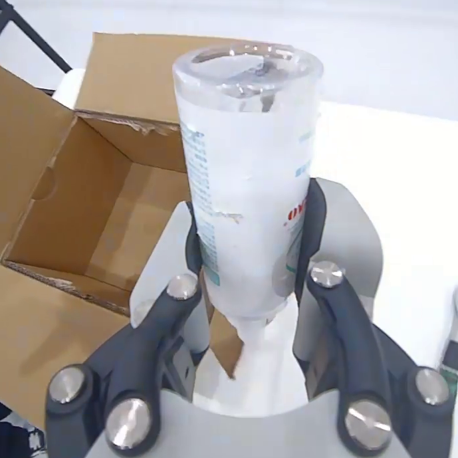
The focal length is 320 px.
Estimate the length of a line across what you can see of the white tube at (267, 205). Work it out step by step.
Physical size ≈ 9.1 cm
Opposite edges: (243, 43), (282, 305)
Size in pixels = √((282 − 243)² + (305 − 43)²) = 265 px
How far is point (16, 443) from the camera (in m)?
0.899
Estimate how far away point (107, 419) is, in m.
0.057
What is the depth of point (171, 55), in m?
0.417
